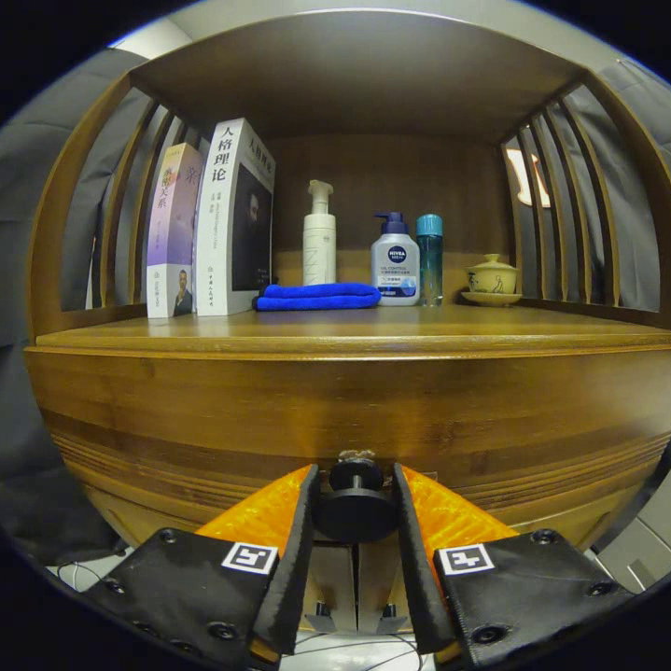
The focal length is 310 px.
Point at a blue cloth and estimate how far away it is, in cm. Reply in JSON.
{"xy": [342, 295], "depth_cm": 33.3}
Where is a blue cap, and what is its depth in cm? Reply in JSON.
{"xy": [428, 225], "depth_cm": 36.9}
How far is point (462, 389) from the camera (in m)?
0.147
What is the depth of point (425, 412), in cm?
14.8
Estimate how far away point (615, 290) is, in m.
0.236
